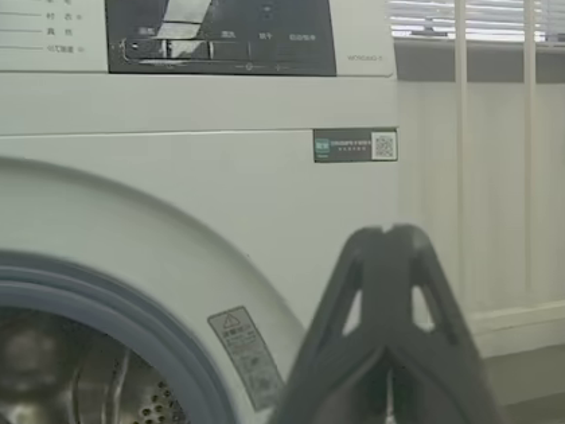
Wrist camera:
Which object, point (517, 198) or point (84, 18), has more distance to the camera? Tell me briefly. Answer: Point (517, 198) is further.
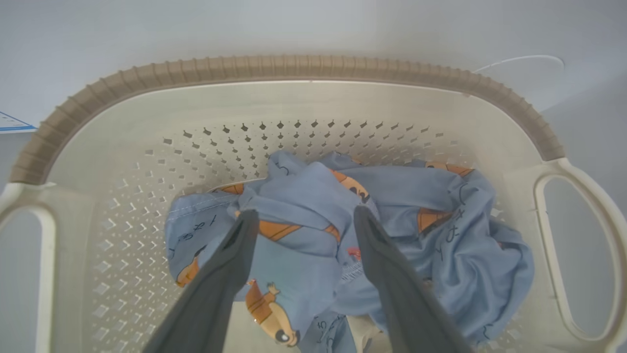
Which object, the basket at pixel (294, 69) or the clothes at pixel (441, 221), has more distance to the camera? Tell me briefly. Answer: The clothes is further.
